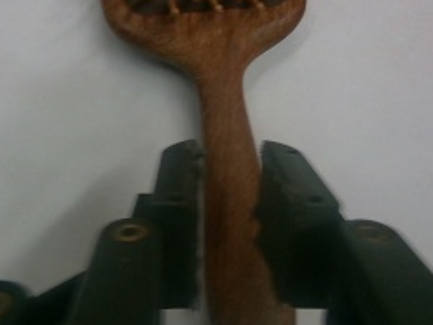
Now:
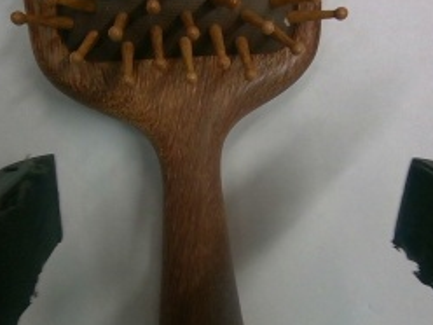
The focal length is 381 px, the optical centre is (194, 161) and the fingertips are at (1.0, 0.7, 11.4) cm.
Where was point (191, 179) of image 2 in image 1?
[222, 94]
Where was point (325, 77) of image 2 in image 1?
[317, 37]
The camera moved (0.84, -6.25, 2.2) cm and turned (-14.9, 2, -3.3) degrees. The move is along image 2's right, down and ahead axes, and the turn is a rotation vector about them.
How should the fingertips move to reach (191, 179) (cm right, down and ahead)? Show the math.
In image 1: (222, 94)
Lens distortion: small
Without the rotation = (222, 94) rotated by (14.9, -2, 3.3) degrees = (218, -14)
Shift in y = -14 − 179 = -193 px
Pixels from centre = -14 − 161 = -175 px
Depth = (focal length × move down − pixels from centre × move ahead) / shift = (381 × (-6.25) − (-175) × 2.2) / (-193) = (-2381.25 − (-385)) / (-193) = -1996.25 / (-193) = 10.3 cm
Right of the camera = (x − centre x) × depth / focal length = (191 − 194) × 10.3 / 381 = -0.1 cm
Down from the camera = (y − centre y) × depth / focal length = (179 − 161) × 10.3 / 381 = 0.5 cm
From the fingertips = (right, down, depth) − fingertips = (-0.1, 0.5, 10.3) − (1.0, 0.7, 11.4) = (-1.1, -0.2, -1.1) cm
Between the fingers? yes
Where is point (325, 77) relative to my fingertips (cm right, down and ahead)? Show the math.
In image 1: (317, 37)
Lens distortion: small
Without the rotation = (317, 37) rotated by (14.9, -2, 3.3) degrees = (328, -75)
Shift in y = -75 − 77 = -152 px
Pixels from centre = -75 − 161 = -236 px
Depth = (focal length × move down − pixels from centre × move ahead) / shift = (381 × (-6.25) − (-236) × 2.2) / (-152) = (-2381.25 − (-519.2)) / (-152) = -1862.05 / (-152) = 12.3 cm
Right of the camera = (x − centre x) × depth / focal length = (325 − 194) × 12.3 / 381 = 4.2 cm
Down from the camera = (y − centre y) × depth / focal length = (77 − 161) × 12.3 / 381 = -2.7 cm
From the fingertips = (right, down, depth) − fingertips = (4.2, -2.7, 12.3) − (1.0, 0.7, 11.4) = (3.2, -3.4, 0.9) cm
Between the fingers? no
